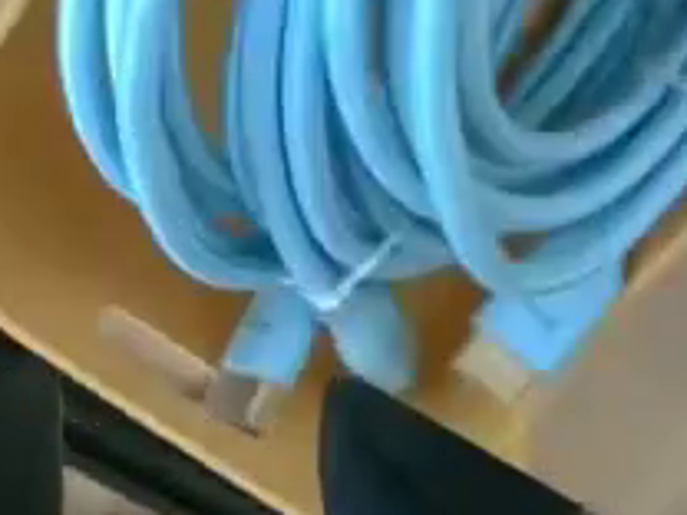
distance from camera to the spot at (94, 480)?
0.310 m.
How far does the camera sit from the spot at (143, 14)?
0.157 m.
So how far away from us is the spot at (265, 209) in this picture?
0.182 m.
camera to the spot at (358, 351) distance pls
0.219 m.
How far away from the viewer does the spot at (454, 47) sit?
0.162 m.
